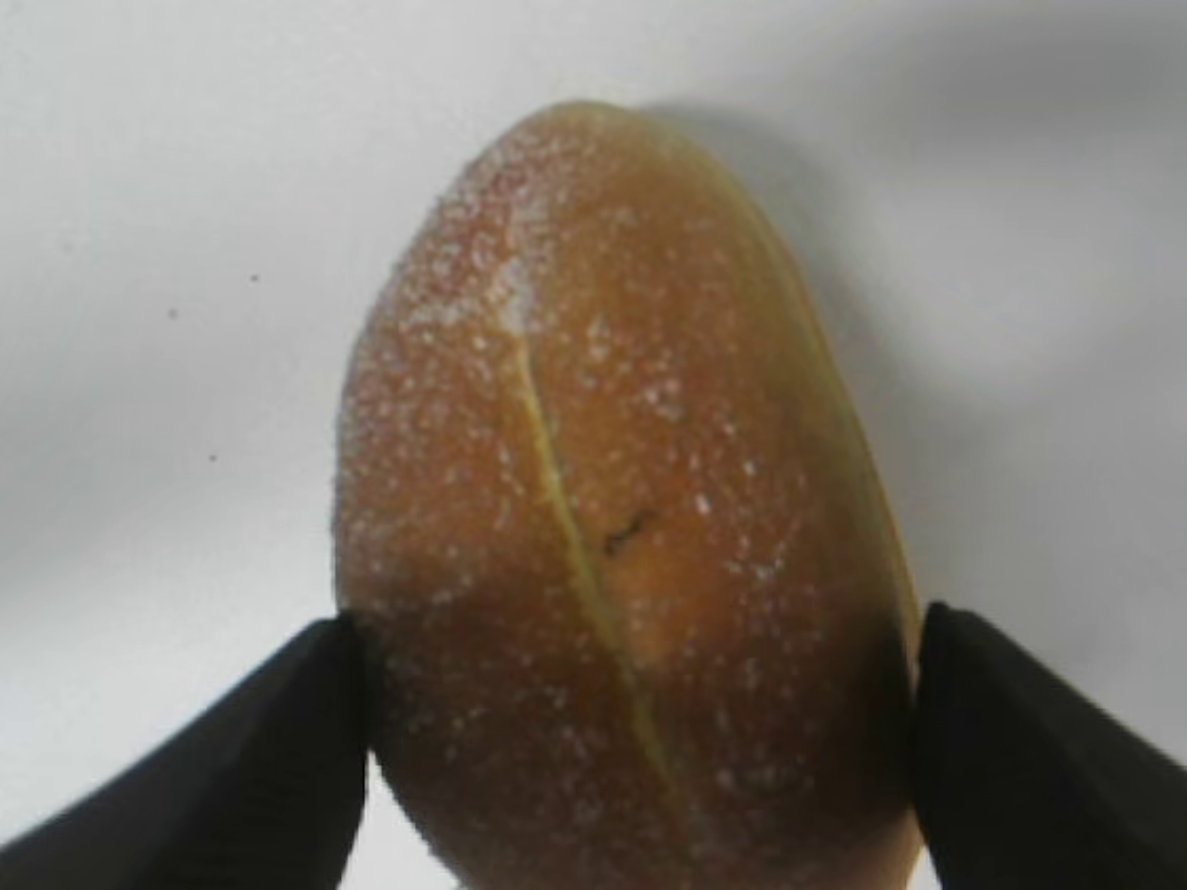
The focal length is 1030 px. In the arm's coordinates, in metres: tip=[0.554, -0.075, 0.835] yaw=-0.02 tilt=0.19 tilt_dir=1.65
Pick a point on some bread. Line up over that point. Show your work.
Bread: at (604, 547)
Where the gripper would land: (640, 684)
Error right in the image ≈ -0.003 m
Error up in the image ≈ 0.021 m
Image right, in the arm's axes = (cos(yaw), sin(yaw)) = (cos(-0.02), sin(-0.02)) = (1.000, -0.020)
Image up, in the arm's axes = (-sin(yaw), cos(yaw)) = (0.020, 1.000)
Move = error right × image right + error up × image up = -0.003 × (1.000, -0.020) + 0.021 × (0.020, 1.000) = (-0.003, 0.021) m
Target = tip + move = (0.554, -0.075) + (-0.003, 0.021) = (0.551, -0.054) m
Distance to move = √((-0.003)² + 0.021²) = 0.021 m
Already lined up (within 0.02 m)? 0.021 ≥ 0.02, so no
